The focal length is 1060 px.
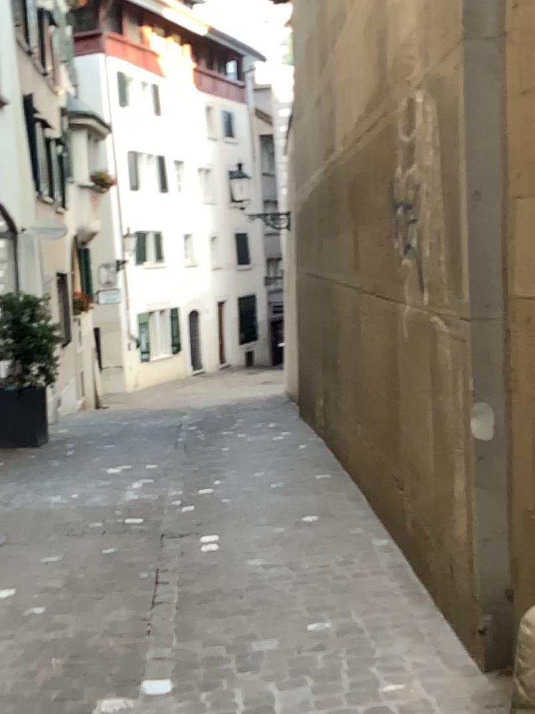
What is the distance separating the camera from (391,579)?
181 inches

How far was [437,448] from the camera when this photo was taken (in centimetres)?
426

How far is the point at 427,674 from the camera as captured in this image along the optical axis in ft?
11.3

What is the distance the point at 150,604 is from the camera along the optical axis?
444cm

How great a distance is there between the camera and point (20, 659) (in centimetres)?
381

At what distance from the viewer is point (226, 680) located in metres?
3.56

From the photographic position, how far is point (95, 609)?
4385 mm

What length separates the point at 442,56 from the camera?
3860 millimetres

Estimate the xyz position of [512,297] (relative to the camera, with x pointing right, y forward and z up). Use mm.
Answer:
(745, 3224, 181)

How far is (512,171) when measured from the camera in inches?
125
